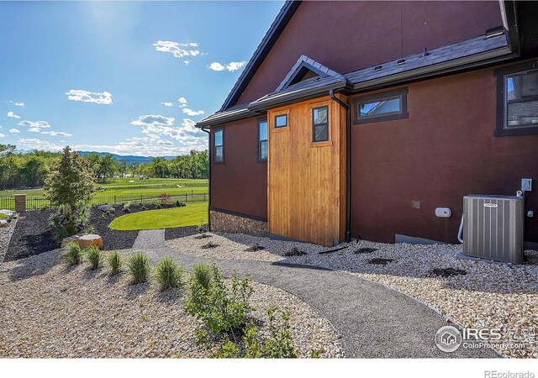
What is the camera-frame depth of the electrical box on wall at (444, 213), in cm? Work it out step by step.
Opposite edges: (434, 212), (451, 212)
Actual size across the view ≈ 34.5 cm
Size in pixels = 451 − 434 = 17 px
Focal length ≈ 280 px
Distance from the camera = focal length × actual size / size in pixels = 280 × 34.5 / 17 = 568.2 cm
